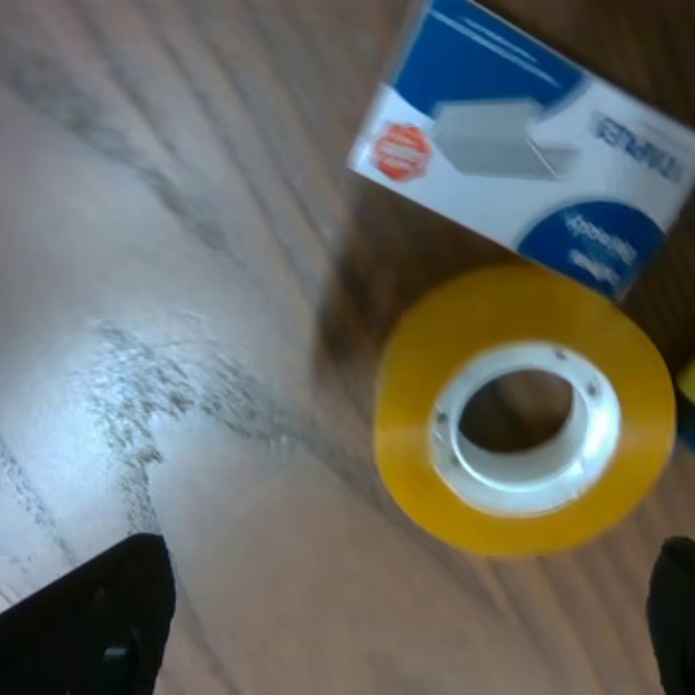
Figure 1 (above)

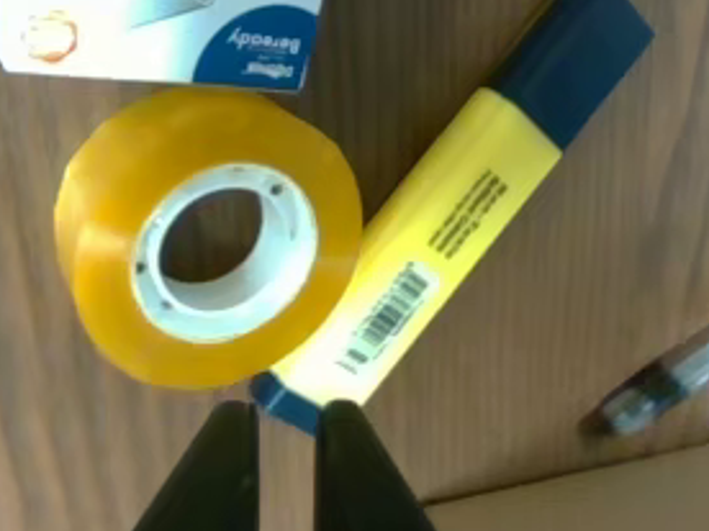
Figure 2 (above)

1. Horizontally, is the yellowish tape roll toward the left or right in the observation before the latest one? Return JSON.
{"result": "right"}
